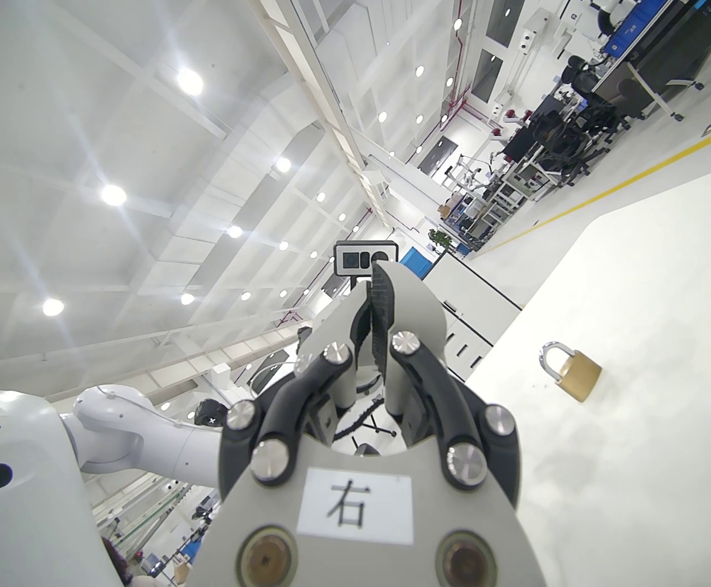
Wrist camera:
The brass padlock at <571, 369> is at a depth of 0.27 metres.
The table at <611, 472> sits 0.18 metres from the camera.
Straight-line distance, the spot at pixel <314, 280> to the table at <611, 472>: 6.51 metres.
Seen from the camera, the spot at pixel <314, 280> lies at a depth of 6.57 metres.
